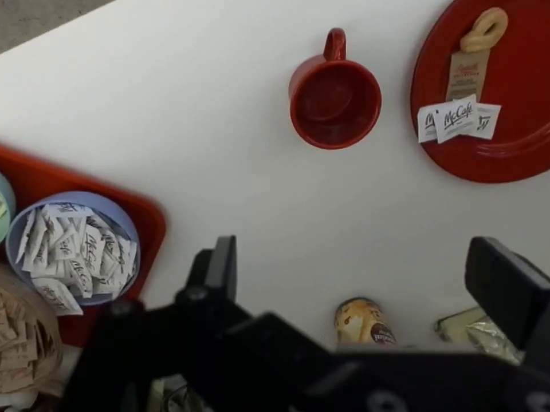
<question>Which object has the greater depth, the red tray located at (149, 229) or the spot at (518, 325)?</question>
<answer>The red tray located at (149, 229).</answer>
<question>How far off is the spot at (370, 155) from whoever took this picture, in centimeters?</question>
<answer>53.8 centimeters.</answer>
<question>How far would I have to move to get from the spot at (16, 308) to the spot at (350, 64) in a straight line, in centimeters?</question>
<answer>53.3 centimeters.</answer>
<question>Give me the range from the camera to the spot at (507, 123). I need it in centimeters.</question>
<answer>52.9 centimeters.</answer>
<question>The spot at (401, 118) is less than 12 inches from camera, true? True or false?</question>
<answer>False.</answer>
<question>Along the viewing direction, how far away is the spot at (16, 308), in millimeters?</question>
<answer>569 millimeters.</answer>
